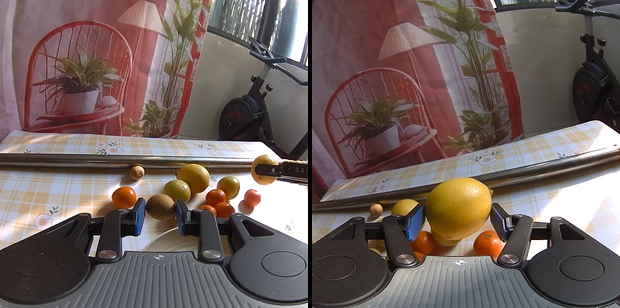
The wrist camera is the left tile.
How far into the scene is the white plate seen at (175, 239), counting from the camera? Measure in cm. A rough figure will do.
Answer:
I'd estimate 22 centimetres.
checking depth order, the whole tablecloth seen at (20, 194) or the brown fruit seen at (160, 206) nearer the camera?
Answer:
It's the brown fruit.
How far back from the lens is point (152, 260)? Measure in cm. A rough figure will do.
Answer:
6 centimetres from the camera.
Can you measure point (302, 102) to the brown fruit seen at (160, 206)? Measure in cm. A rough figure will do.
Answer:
Close to 136 centimetres.
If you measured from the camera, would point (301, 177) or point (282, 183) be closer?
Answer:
Point (301, 177) is closer.
